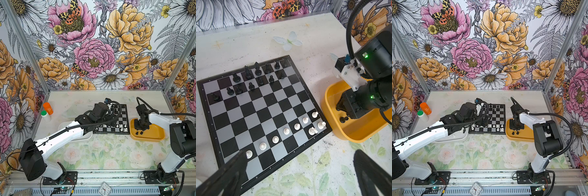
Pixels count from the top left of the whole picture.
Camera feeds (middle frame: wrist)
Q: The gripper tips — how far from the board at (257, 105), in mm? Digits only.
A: 248
